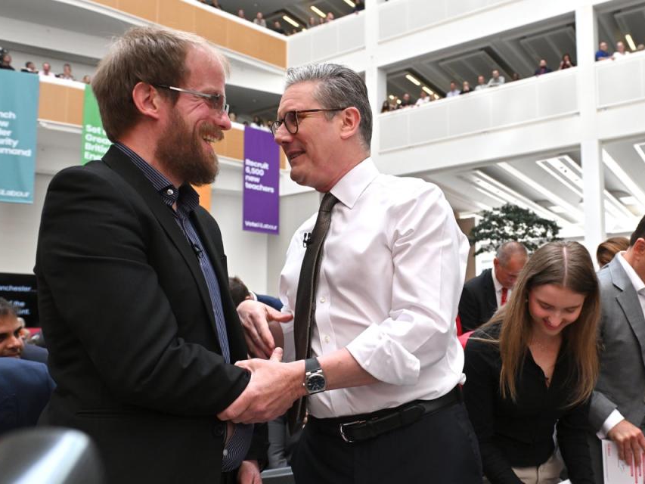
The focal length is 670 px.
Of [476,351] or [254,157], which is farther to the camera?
[254,157]

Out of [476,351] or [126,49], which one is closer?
[126,49]

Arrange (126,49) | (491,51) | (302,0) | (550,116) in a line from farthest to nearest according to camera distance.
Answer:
(302,0), (491,51), (550,116), (126,49)

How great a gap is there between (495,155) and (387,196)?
13.9 meters

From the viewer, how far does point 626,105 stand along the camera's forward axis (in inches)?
527

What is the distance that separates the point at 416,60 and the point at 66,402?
55.4 feet

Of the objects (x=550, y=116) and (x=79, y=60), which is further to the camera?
(x=79, y=60)

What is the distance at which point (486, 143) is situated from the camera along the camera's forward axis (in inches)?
603

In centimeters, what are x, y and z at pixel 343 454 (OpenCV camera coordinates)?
(6, 58, 180)

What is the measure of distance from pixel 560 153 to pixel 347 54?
6863 mm

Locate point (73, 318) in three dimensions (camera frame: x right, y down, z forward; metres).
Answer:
(-0.52, 0.16, 1.40)

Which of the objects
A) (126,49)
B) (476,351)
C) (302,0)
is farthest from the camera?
(302,0)

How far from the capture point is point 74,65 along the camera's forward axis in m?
18.3

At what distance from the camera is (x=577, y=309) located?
2593mm

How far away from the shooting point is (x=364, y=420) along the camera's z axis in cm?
178

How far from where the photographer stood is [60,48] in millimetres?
17074

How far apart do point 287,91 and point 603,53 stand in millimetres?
14094

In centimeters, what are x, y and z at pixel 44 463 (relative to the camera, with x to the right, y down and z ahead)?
(-24, 19, 58)

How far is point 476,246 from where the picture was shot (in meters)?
24.2

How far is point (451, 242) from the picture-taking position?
69.4 inches

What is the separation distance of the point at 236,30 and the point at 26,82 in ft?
21.5

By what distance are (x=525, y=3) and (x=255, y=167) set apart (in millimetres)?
8047

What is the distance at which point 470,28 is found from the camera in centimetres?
1590
